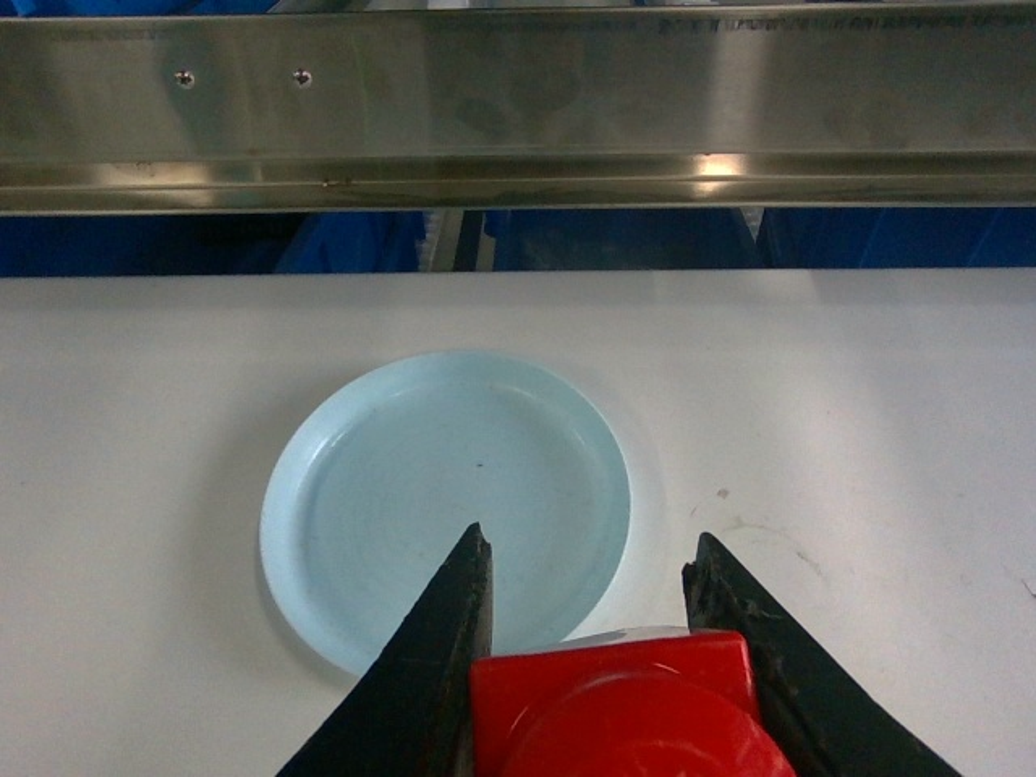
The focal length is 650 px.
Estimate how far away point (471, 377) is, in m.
0.384
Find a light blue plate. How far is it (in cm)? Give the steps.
Pixel: (437, 488)
Edge pixels: (260, 533), (627, 480)
Size in pixels = √((627 - 260)² + (533 - 480)²) = 371 px
Actual size ≈ 18.3 cm
Depth = focal length × actual size / size in pixels = 650 × 18.3 / 371 = 32.1 cm
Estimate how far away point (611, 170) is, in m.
0.356
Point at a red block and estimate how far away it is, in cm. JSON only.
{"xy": [625, 713], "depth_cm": 6.3}
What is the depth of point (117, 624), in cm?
30.8
